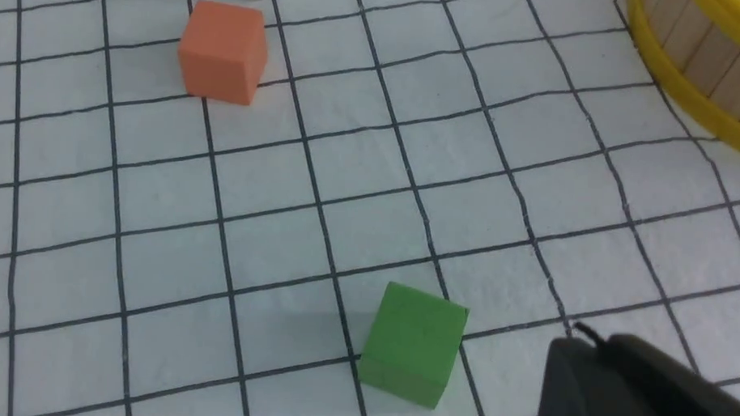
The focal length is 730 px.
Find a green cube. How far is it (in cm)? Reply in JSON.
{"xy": [408, 358], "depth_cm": 28.3}
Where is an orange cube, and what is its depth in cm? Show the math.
Pixel: (221, 52)
Endpoints: (214, 98), (231, 5)
Apparent size = sqrt((231 - 214)^2 + (98 - 5)^2) = 95 px
Physical size ≈ 4.9 cm
Distance from the camera = focal length * physical size / apparent size = 730 * 4.9 / 95 = 37.7 cm
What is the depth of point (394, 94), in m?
0.393
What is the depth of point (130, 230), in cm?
35.1
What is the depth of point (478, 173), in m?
0.367
